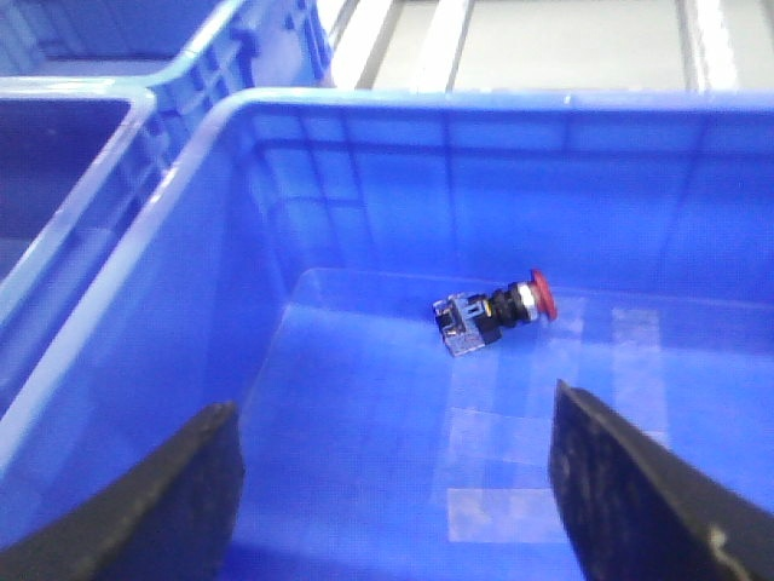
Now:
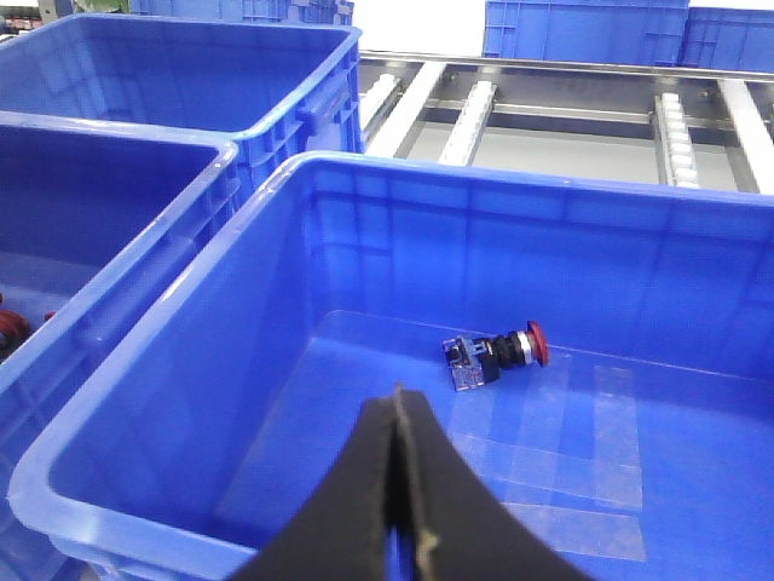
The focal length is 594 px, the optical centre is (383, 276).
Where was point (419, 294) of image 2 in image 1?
[402, 245]
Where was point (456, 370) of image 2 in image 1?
[450, 338]
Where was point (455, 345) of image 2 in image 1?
[447, 308]
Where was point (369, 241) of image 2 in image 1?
[335, 192]
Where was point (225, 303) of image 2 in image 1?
[154, 313]
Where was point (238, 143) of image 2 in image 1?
[156, 90]
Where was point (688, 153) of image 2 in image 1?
[715, 14]
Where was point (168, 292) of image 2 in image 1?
[70, 321]
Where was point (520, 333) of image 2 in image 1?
[522, 285]
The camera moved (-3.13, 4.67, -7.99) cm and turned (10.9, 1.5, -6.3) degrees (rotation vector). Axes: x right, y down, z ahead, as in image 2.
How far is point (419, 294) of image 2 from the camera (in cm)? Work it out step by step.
Match in image 1: (402, 245)
Lens distortion: small
Corrected for the turn = (402, 245) rotated by (-10.9, -1.5, 6.3) degrees = (384, 360)
Parallax in y = 360 - 294 = 66 px
Pixels from centre = 360 - 276 = 84 px
Depth = (focal length * move down - pixels from centre * move ahead) / parallax = (594 * 4.67 - 84 * (-7.99)) / 66 = (2773.98 - (-671.16)) / 66 = 3445.14 / 66 = 52.2 cm
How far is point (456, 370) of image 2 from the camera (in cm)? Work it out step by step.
Match in image 1: (450, 338)
Lens distortion: small
Corrected for the turn = (450, 338) rotated by (-10.9, -1.5, 6.3) degrees = (423, 462)
Parallax in y = 462 - 370 = 92 px
Pixels from centre = 462 - 276 = 186 px
Depth = (focal length * move down - pixels from centre * move ahead) / parallax = (594 * 4.67 - 186 * (-7.99)) / 92 = (2773.98 - (-1486.14)) / 92 = 4260.12 / 92 = 46.3 cm
